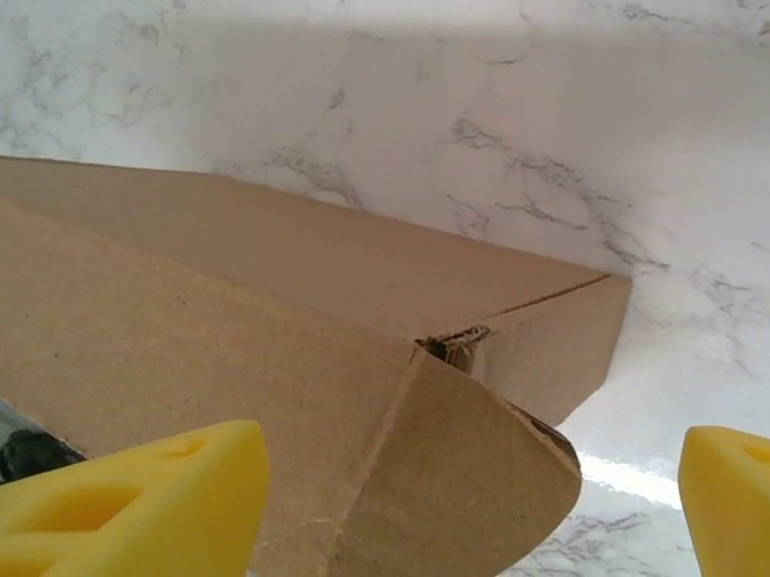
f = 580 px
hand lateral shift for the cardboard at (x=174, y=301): 0.076 metres left
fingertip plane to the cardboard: 0.054 metres
